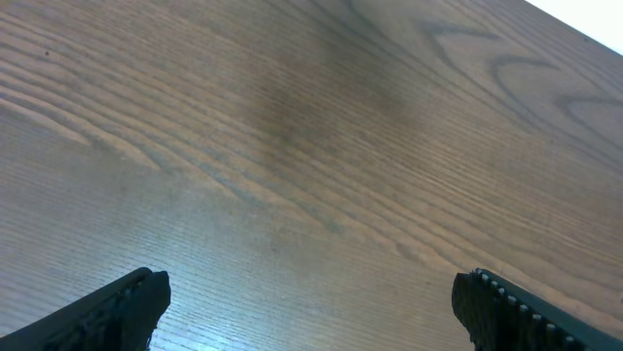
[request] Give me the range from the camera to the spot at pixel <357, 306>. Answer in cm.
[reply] 31.4 cm.
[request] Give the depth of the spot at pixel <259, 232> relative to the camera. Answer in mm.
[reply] 299 mm.
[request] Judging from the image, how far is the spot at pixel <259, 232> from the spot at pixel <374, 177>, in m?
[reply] 0.129 m.
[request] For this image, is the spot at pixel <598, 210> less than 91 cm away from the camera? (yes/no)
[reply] Yes.
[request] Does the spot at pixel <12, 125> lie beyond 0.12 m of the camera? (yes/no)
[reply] Yes.
